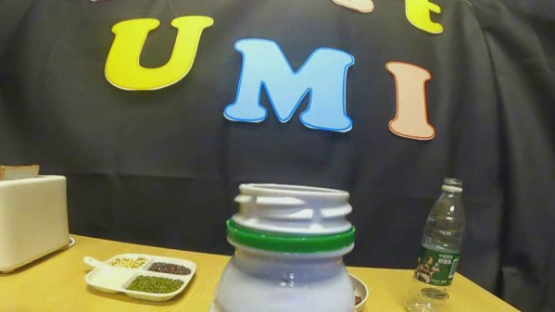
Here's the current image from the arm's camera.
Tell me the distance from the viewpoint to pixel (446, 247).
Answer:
33.6 cm
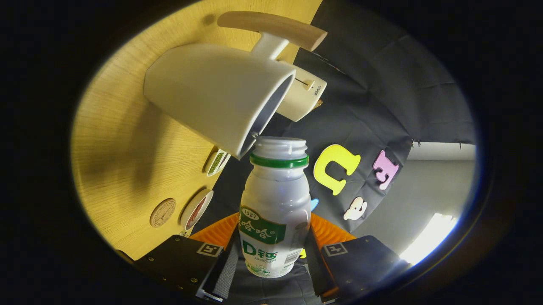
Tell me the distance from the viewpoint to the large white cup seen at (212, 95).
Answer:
5.4 cm
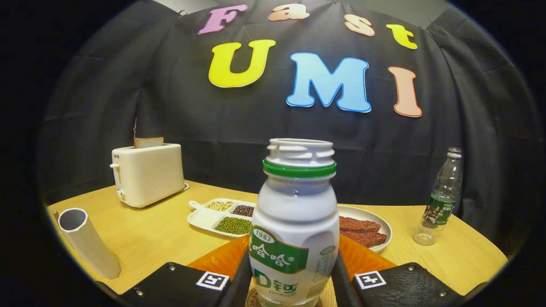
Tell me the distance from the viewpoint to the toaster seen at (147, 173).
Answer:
34.7 cm
